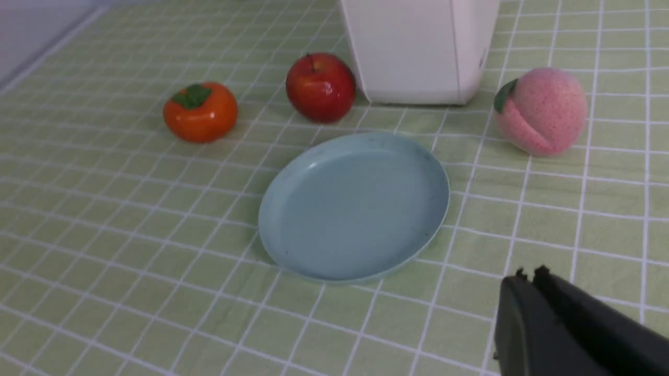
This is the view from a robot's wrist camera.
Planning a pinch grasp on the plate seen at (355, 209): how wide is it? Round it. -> 19 cm
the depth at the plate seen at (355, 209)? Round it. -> 46 cm
